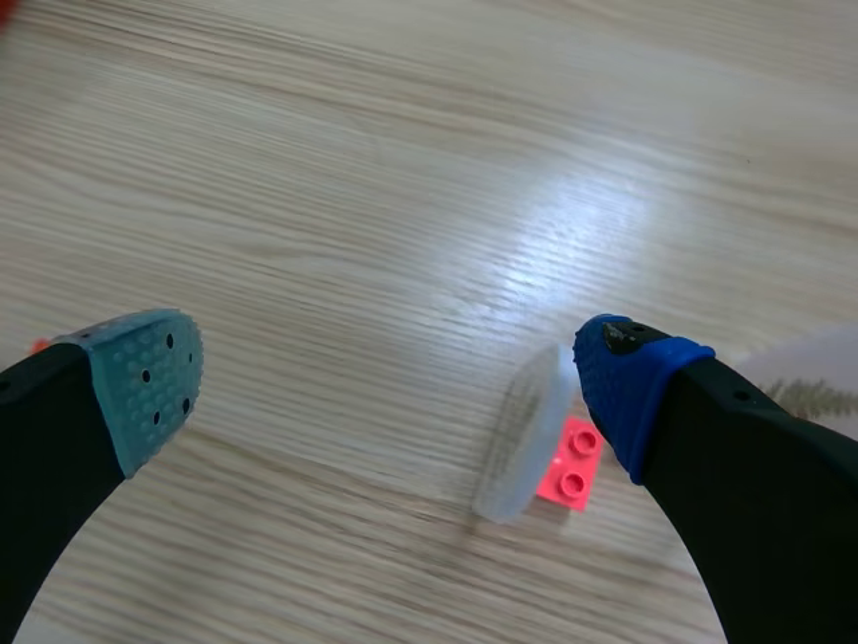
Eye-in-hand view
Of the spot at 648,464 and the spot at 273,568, the spot at 648,464 is higher.
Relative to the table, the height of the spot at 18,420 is 14.5 cm.
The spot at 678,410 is 13.3 cm above the table.
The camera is 22.2 cm above the table.
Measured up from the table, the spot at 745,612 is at 13.9 cm.
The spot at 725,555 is 13.7 cm above the table.
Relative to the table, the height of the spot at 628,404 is 12.3 cm.
